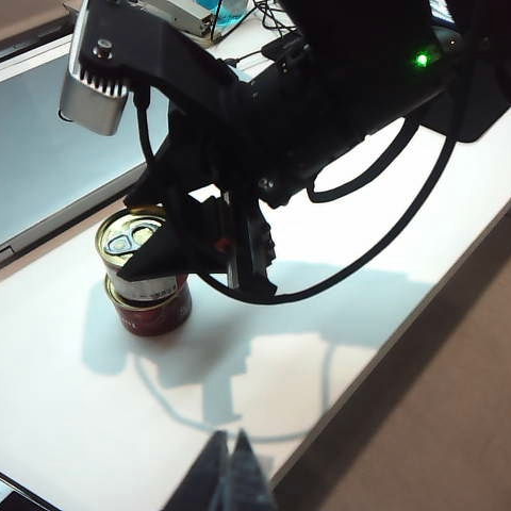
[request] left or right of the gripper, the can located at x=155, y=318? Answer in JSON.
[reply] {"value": "left"}
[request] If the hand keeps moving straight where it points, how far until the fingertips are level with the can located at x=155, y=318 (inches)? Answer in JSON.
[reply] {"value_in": 7.7}
